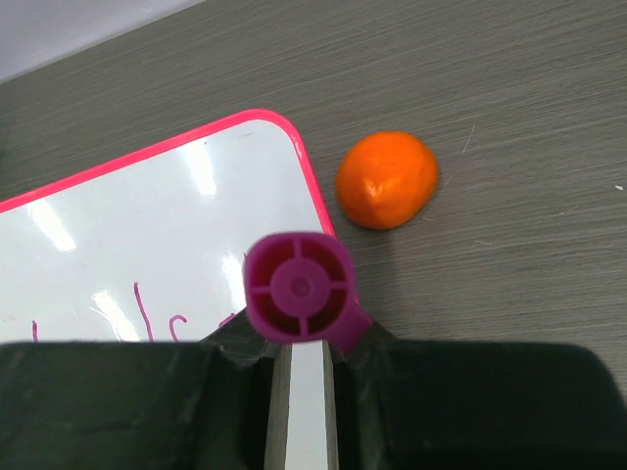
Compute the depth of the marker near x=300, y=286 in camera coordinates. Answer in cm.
6.4 centimetres

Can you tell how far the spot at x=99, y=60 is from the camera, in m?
0.585 metres

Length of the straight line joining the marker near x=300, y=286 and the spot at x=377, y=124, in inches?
13.1 inches

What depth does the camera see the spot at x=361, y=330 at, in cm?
8.6 centimetres

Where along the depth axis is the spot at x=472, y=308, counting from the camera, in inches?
11.4 inches

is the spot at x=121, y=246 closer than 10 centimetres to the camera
No

